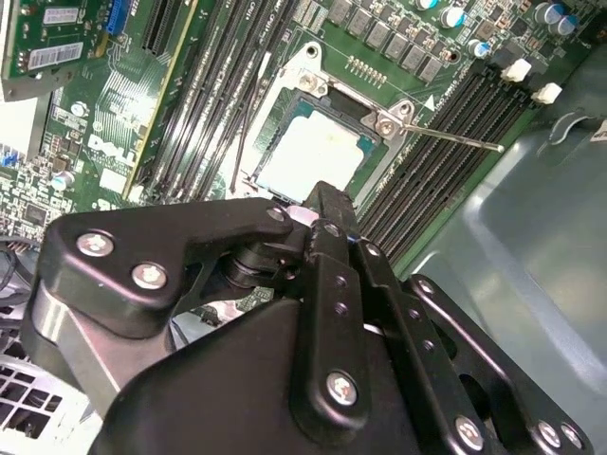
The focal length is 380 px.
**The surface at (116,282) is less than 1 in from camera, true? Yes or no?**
no

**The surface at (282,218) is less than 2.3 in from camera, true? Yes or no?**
no

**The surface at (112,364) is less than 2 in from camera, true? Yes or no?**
no

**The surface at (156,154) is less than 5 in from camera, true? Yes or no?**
no

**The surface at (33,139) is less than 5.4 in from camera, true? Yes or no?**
no

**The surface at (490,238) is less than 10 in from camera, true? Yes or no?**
yes

